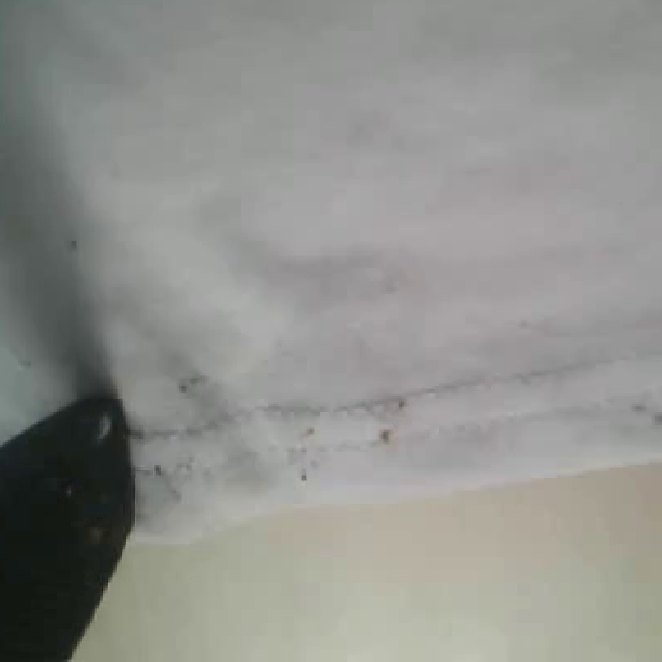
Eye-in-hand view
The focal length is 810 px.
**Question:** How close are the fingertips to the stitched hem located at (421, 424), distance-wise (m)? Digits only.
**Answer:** 0.017

